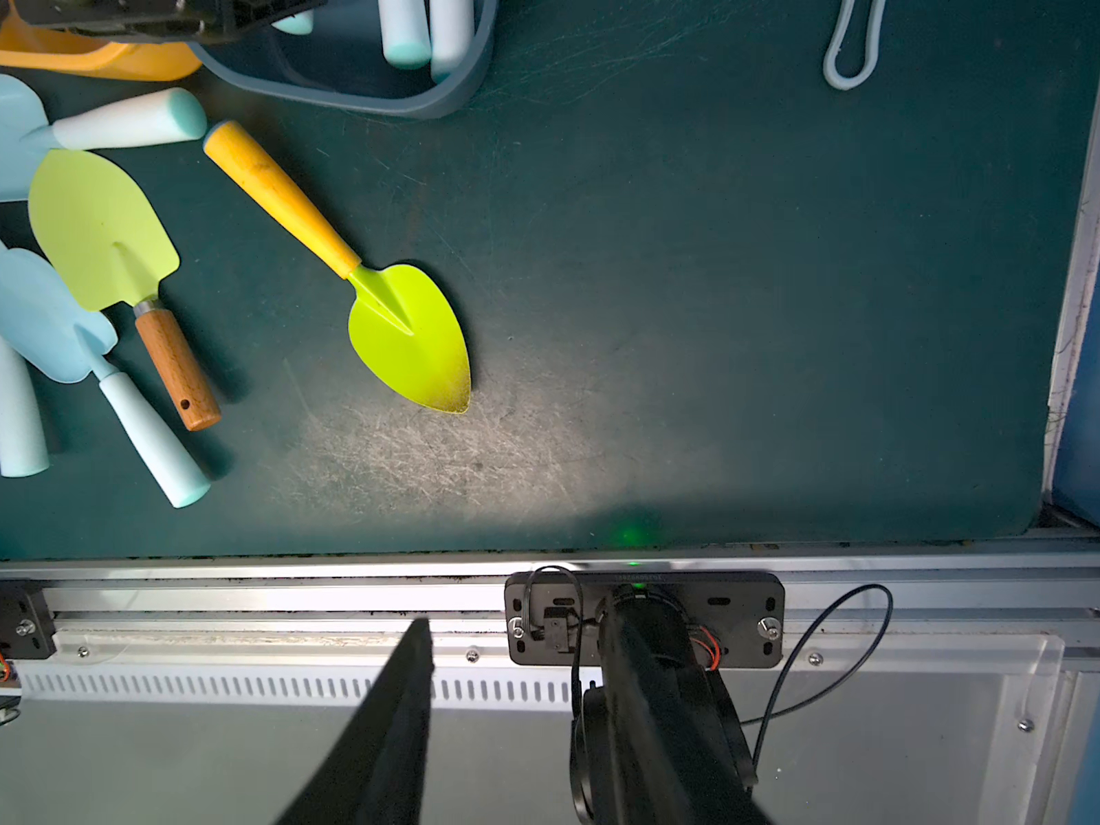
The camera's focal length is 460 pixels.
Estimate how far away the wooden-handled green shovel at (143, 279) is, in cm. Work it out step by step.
Real size ≈ 6.5 cm
Edges: (97, 311), (177, 257)
Size in pixels = √((177 - 97)² + (311 - 257)²) = 97 px
Distance = focal length × real size / size in pixels = 460 × 6.5 / 97 = 30.8 cm
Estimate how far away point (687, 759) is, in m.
0.065
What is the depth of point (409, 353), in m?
0.315
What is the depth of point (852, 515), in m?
0.321
